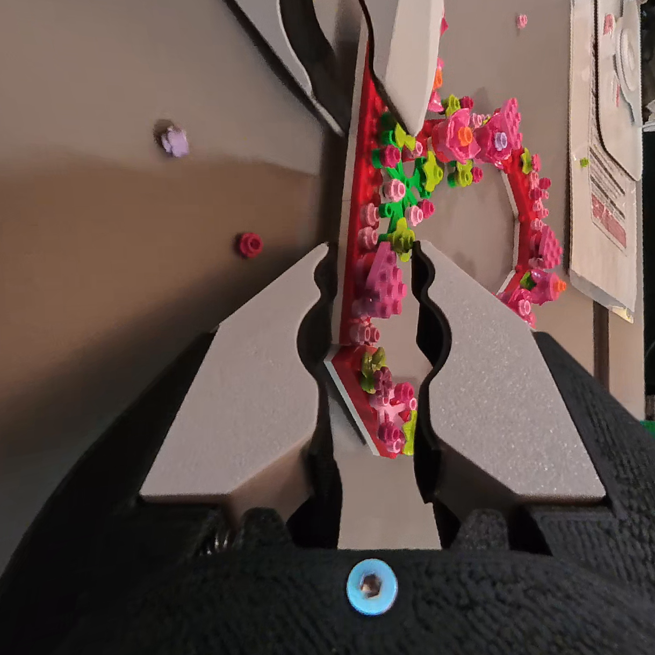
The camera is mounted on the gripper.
In this image, which is closer: the flowered red lego heart located at (362,234) or the grey table located at (27,50)?
=> The grey table
Figure out the depth difference between the spot at pixel (565,184) and the closer spot at pixel (512,430)
Roughly is fine.
=> 0.23 metres
Depth estimate for the spot at pixel (646,45), please. Roughly is fine.
=> 3.27 metres
